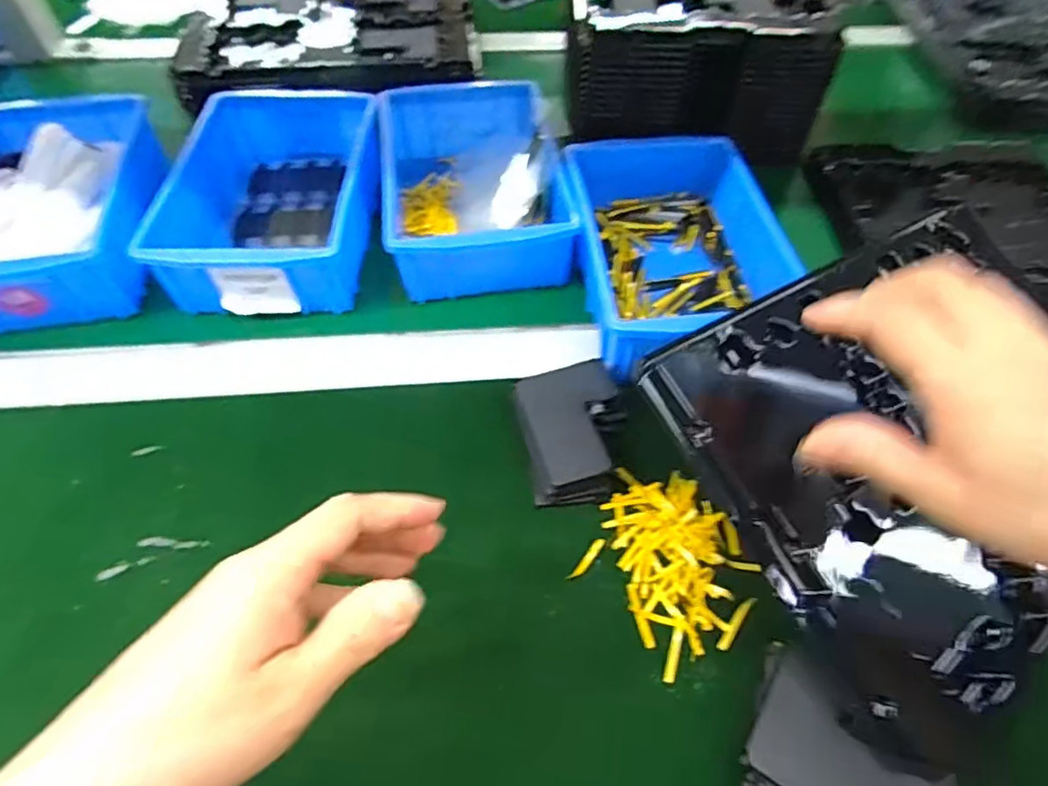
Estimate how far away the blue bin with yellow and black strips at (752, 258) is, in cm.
45.1
